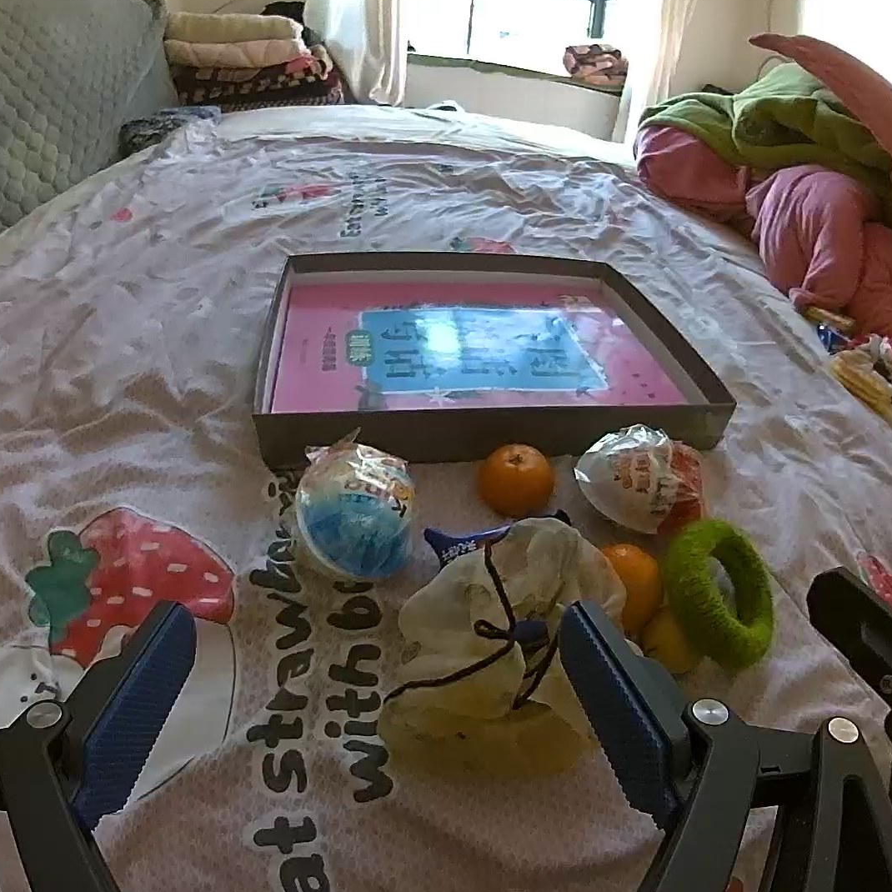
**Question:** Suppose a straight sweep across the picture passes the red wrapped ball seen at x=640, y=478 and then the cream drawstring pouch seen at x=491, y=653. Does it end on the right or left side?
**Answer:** Left.

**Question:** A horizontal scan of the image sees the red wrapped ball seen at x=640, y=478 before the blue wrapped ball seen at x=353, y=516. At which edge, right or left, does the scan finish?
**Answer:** Left.

